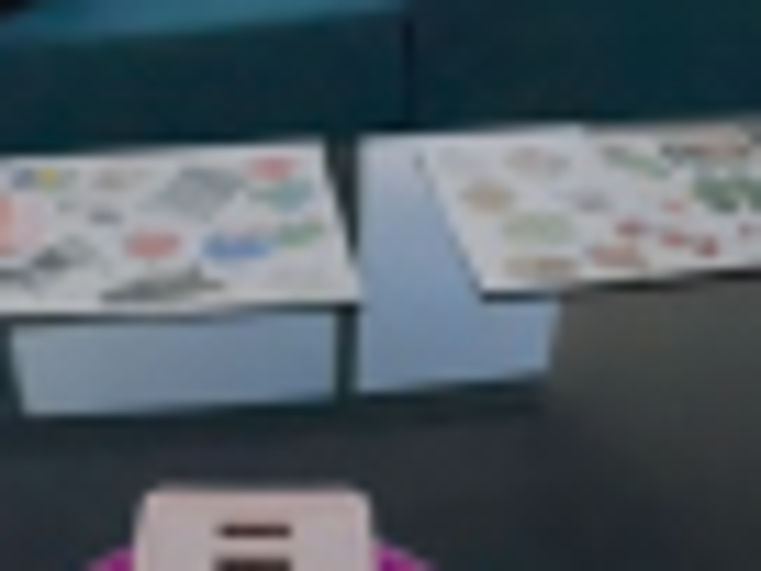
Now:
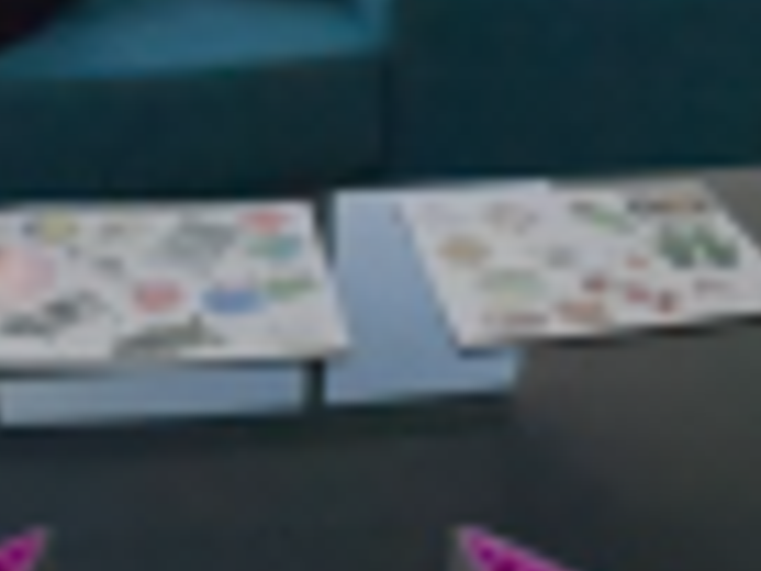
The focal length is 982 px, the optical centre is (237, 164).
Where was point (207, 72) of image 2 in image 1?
[219, 31]
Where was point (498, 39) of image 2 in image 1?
out of view
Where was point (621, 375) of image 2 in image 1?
[660, 321]
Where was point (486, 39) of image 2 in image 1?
out of view
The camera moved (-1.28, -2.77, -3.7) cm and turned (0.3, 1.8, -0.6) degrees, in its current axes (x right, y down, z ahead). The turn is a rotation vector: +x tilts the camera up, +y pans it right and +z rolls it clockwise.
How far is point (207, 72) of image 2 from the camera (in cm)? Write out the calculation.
In image 1: (219, 31)
Lens distortion: small
Without the rotation = (219, 31) rotated by (-0.3, -1.8, 0.6) degrees = (190, 36)
Shift in y = 36 − 72 = -36 px
Pixels from centre = 36 − 164 = -128 px
Depth = (focal length × move down − pixels from centre × move ahead) / shift = (982 × (-2.77) − (-128) × (-3.7)) / (-36) = (-2720.14 − 473.6) / (-36) = -3193.74 / (-36) = 88.7 cm
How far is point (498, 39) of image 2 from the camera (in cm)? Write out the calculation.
In image 1: out of view, so can't triangulate
Depth by eye ≈ 87.3 cm
